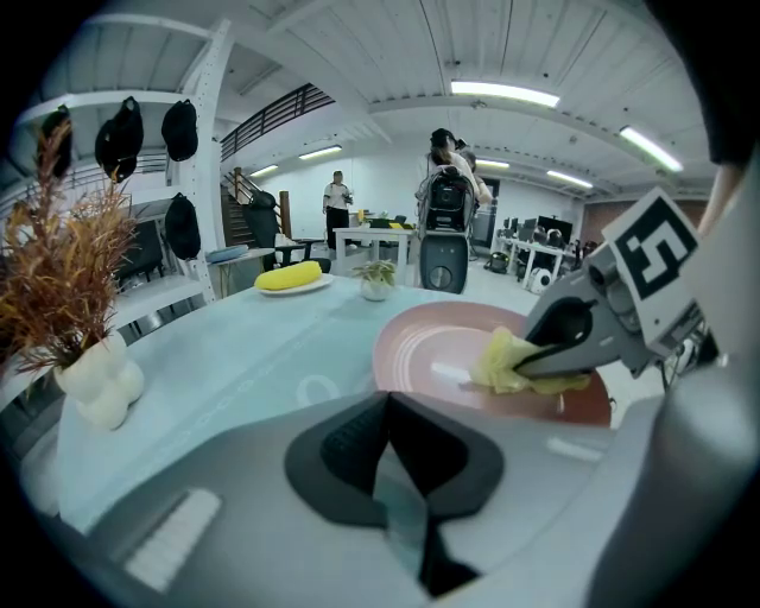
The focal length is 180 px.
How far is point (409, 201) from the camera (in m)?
3.597
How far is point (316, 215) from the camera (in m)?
4.306
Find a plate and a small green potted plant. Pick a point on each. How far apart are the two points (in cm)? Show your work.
Plate: at (425, 349), depth ≈ 21.2 cm
Small green potted plant: at (378, 276), depth ≈ 30.9 cm
Offset across the image ≈ 12.1 cm
Depth offset = 30.9 − 21.2 = 9.7 cm
Straight-line distance = √(offset across the image² + depth offset²) = √(12.1² + 9.7²) = 15.5 cm
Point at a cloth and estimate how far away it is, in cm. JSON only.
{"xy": [507, 352], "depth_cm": 14.6}
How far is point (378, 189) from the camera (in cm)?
366.4
